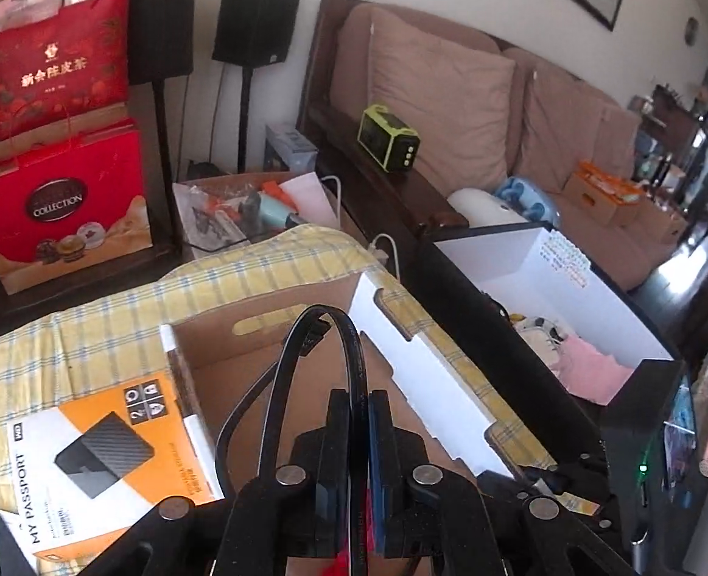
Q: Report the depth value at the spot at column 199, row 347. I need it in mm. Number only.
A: 280
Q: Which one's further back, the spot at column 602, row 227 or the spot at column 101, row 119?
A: spot at column 602, row 227
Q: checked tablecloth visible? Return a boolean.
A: True
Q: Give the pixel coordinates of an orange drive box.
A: column 115, row 455
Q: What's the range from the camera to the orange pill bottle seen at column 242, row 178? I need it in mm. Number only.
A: Not in the image
